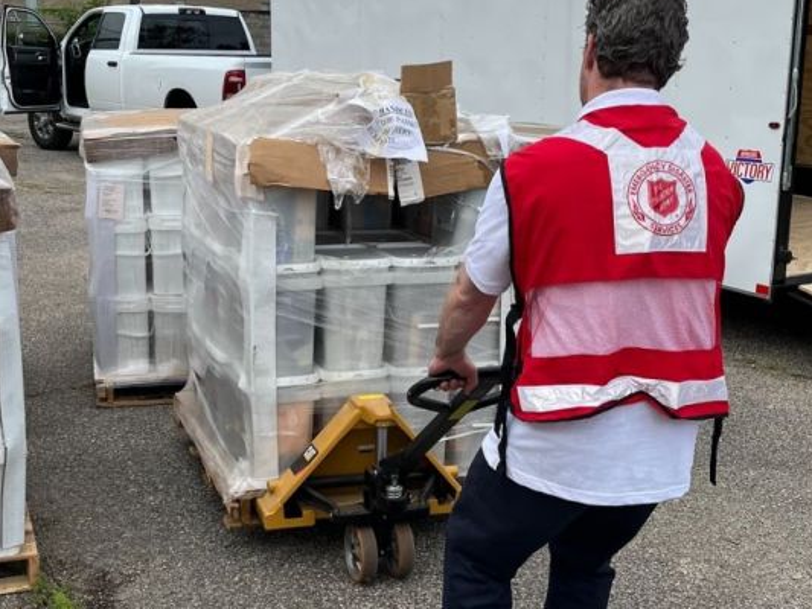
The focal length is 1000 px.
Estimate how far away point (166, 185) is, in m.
5.047
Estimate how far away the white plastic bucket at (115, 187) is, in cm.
498.8
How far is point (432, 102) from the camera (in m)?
3.553
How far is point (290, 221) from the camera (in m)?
3.547
